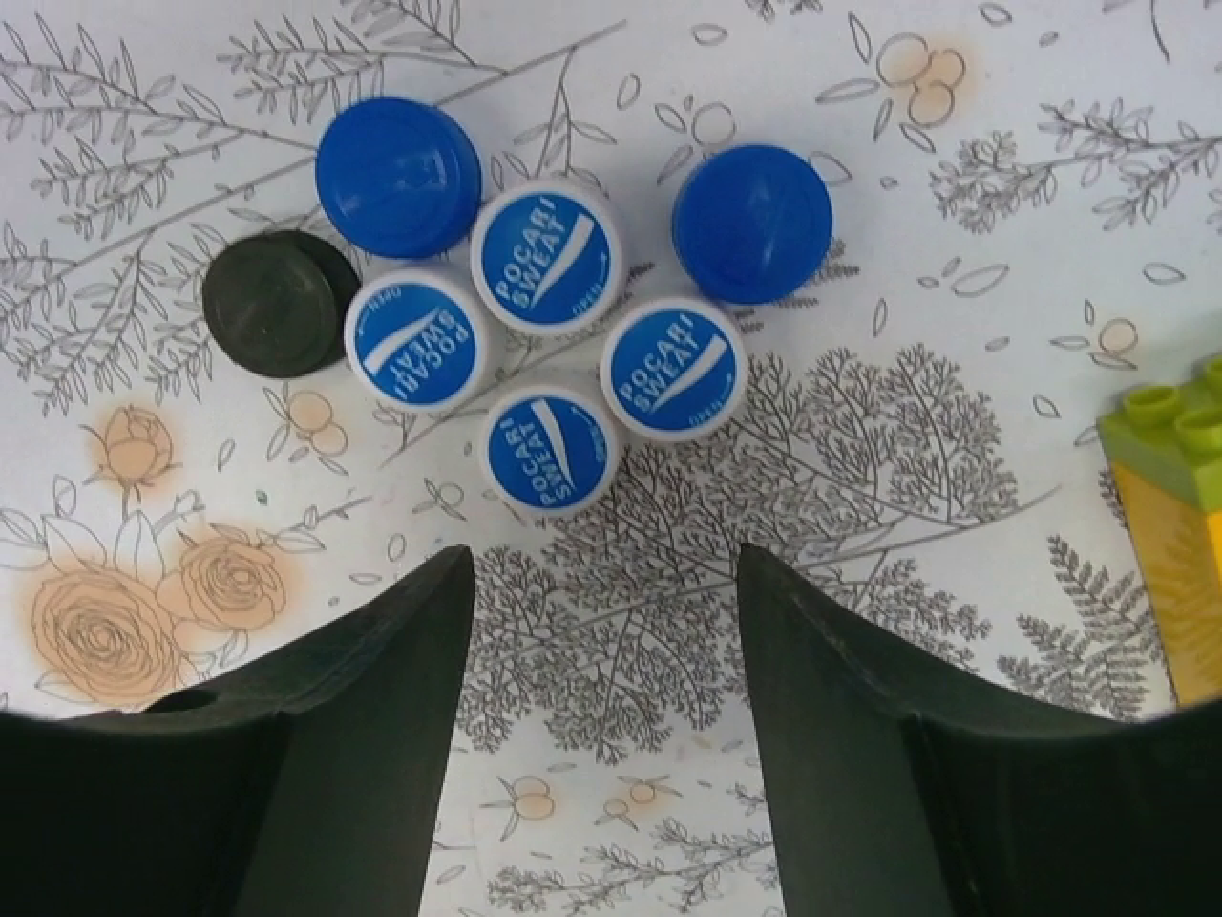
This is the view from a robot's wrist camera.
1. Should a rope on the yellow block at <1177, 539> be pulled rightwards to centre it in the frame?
No
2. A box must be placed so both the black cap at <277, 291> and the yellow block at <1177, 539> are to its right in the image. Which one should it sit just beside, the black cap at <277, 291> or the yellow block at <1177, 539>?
The black cap
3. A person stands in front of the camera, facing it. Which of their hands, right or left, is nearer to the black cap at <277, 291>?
Right
